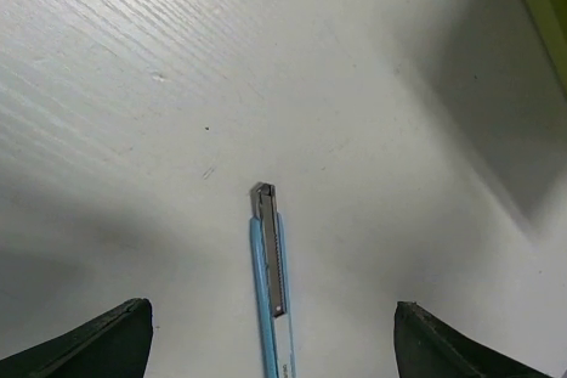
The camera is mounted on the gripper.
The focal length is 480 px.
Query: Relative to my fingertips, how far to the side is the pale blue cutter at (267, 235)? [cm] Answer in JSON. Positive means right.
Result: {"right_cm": -0.6}
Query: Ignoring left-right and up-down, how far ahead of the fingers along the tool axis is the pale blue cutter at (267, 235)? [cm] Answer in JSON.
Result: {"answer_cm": 9.0}
